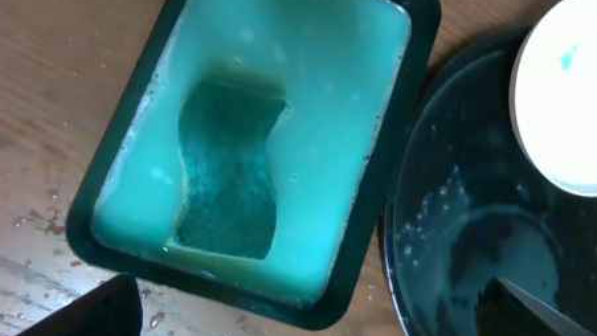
From the lens, pixel column 437, row 81 is about 0.354 m away.
From where the picture was taken, pixel column 159, row 68 is about 0.299 m away.
The distance from the camera to pixel column 493, row 191 is 0.373 m.
The range from the camera to pixel column 285, row 54 is 0.323 m.
